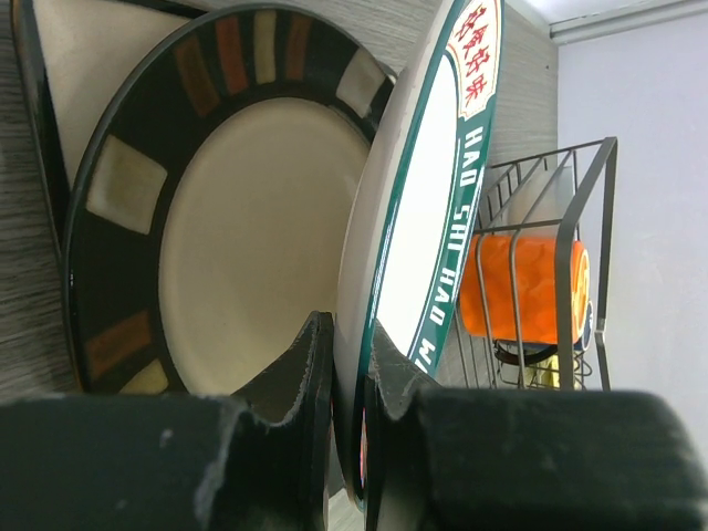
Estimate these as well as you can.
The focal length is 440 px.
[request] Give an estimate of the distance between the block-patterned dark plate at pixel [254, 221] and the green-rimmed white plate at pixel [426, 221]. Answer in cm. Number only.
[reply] 9.7
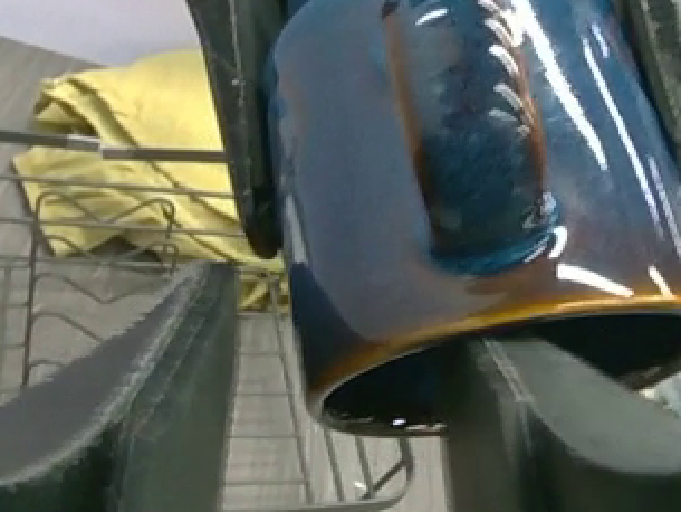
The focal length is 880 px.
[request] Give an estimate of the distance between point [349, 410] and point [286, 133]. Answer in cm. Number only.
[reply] 4.4
